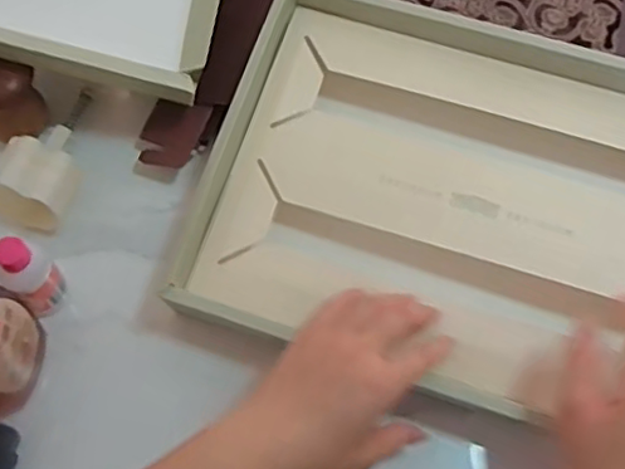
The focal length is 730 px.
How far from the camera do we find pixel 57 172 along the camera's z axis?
580 millimetres

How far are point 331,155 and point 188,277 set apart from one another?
0.148 metres

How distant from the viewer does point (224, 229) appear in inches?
22.08

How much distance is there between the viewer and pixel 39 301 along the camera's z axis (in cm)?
54.7

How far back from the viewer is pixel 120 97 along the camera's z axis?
2.123ft

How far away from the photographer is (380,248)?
21.90 inches

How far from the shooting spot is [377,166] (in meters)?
0.575

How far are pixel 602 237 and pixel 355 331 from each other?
208mm

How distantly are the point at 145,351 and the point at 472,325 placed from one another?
0.828 ft

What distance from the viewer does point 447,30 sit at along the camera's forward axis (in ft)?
2.037

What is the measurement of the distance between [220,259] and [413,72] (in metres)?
0.235

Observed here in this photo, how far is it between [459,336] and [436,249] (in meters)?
0.065

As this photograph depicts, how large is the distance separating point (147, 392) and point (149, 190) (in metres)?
0.170

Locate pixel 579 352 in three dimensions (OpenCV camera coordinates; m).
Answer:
(0.166, 0.072, 0.467)

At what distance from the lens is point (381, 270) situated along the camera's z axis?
552mm

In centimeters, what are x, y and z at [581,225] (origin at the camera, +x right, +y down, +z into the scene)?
(19.8, -0.8, 54.6)

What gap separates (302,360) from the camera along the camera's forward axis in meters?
0.462

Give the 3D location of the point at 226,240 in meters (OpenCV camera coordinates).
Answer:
(-0.066, 0.003, 0.558)
